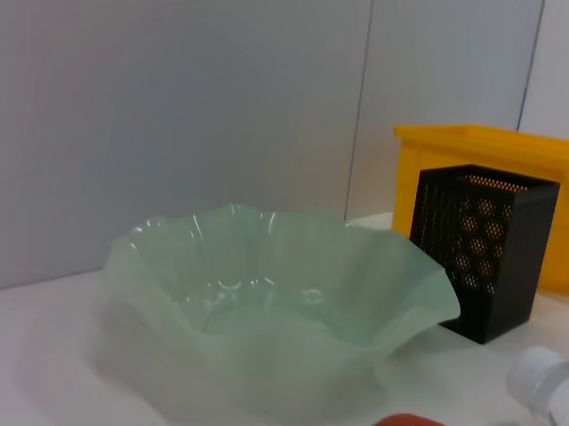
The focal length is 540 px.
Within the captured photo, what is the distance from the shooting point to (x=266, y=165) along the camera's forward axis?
1.769 feet

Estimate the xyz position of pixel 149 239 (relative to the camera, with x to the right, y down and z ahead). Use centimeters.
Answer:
(-9.1, 1.7, 38.5)

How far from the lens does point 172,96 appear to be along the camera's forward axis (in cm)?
45.2

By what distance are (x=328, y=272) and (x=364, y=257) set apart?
1.27 inches

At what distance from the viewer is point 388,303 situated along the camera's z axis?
1.247 ft

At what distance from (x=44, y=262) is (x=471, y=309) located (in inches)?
12.60

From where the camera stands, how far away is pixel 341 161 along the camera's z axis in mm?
612

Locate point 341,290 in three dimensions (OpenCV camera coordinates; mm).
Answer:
(49, 58, 415)

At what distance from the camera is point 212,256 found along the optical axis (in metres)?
0.42

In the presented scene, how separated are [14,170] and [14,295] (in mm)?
93

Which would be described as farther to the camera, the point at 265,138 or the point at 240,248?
the point at 265,138

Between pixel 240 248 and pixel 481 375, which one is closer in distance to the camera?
pixel 481 375

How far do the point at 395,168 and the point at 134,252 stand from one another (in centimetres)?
40.8

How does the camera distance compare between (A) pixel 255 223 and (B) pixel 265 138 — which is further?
(B) pixel 265 138

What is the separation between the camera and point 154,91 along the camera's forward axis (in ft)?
1.45

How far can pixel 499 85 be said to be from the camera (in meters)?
0.80

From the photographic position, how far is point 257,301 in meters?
0.41

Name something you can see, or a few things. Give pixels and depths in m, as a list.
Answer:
- pen holder [480,253]: 0.369 m
- trash can [471,142]: 0.504 m
- plate [267,292]: 0.423 m
